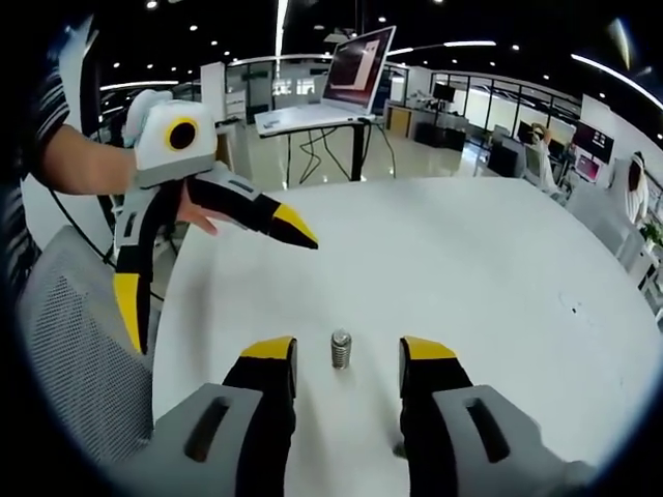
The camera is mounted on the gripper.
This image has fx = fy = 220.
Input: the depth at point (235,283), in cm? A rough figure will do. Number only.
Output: 25
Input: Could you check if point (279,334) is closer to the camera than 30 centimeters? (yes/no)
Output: yes
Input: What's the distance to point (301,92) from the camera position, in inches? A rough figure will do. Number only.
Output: 163
